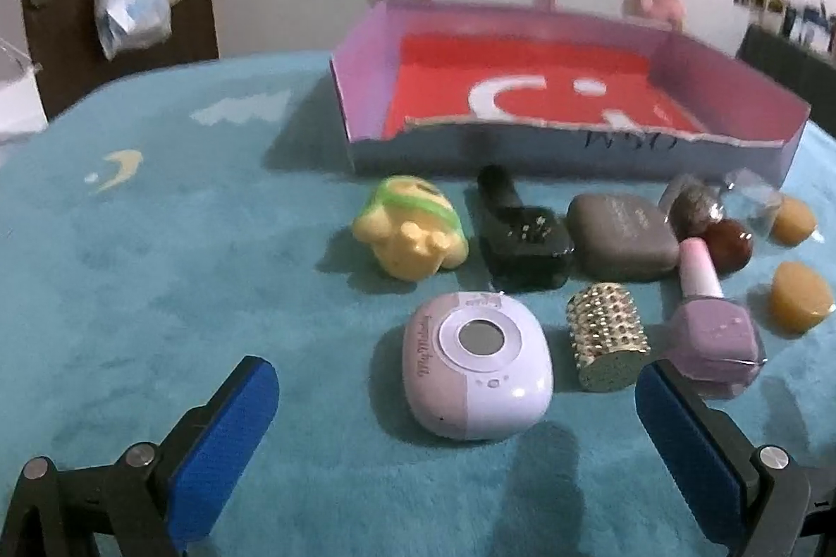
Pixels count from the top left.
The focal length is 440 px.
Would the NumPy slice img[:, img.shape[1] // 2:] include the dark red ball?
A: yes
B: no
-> A: yes
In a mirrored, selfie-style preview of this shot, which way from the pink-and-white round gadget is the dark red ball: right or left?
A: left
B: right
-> A: left
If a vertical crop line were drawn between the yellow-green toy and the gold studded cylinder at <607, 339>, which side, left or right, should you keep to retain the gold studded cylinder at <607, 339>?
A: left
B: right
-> B: right
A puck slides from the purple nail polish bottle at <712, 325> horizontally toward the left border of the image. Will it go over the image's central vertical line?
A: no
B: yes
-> B: yes
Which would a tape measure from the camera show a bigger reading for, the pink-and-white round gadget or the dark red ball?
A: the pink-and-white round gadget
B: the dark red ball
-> B: the dark red ball
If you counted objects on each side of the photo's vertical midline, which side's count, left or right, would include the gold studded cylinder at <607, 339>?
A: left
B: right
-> B: right
